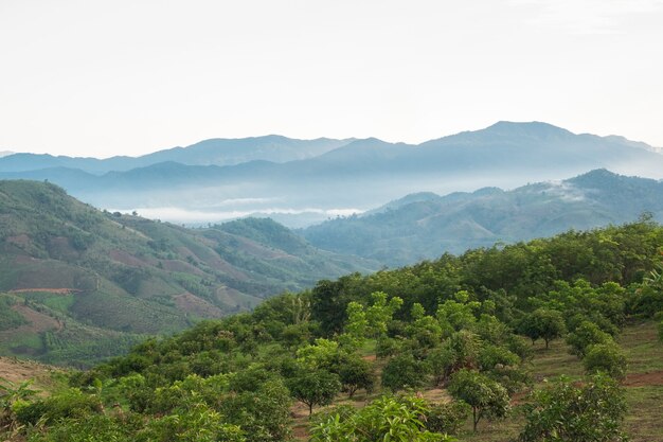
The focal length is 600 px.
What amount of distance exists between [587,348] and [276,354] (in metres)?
37.2

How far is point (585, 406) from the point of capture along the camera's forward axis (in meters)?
22.6

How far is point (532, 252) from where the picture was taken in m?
78.5

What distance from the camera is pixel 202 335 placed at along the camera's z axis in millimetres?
79875

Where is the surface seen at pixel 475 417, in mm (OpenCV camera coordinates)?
(7503, 10243, 31125)

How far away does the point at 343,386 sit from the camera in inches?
1711

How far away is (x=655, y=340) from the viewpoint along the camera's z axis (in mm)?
48469

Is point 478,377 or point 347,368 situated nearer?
point 478,377

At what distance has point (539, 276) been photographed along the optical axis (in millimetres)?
74375

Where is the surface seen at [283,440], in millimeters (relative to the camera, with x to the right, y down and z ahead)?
(-2313, 10524, 28578)

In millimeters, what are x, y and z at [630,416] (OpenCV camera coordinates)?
(15210, 9907, 30266)

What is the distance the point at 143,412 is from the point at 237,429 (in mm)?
24481

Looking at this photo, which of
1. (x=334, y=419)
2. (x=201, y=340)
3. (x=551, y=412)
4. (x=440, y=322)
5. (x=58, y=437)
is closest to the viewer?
(x=334, y=419)

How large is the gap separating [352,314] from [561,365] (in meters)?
29.5

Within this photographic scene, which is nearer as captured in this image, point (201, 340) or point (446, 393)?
point (446, 393)

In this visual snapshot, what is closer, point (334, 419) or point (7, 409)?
point (334, 419)

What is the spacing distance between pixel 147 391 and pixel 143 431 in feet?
68.0

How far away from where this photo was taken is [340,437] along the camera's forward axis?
54.0 feet

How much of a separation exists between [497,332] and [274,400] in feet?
84.6

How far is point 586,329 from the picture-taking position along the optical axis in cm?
4303

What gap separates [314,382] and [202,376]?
2302cm

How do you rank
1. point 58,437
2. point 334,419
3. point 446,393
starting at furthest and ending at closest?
point 446,393, point 58,437, point 334,419

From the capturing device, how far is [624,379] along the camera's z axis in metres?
37.4
